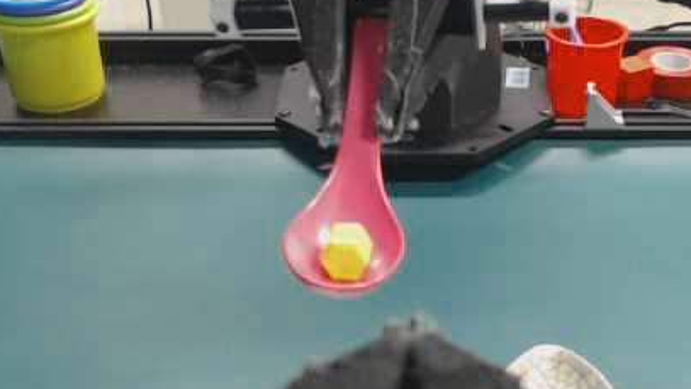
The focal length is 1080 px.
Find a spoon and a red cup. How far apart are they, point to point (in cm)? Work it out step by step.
Spoon: pixel (353, 192), depth ≈ 30.1 cm
Red cup: pixel (591, 60), depth ≈ 83.3 cm
Difference across the image ≈ 22.9 cm
Depth difference = 83.3 − 30.1 = 53.2 cm
Distance = √(difference across the image² + depth difference²) = √(22.9² + 53.2²) = 57.9 cm
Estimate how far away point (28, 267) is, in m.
0.67
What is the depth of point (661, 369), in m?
0.59
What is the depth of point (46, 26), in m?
0.81
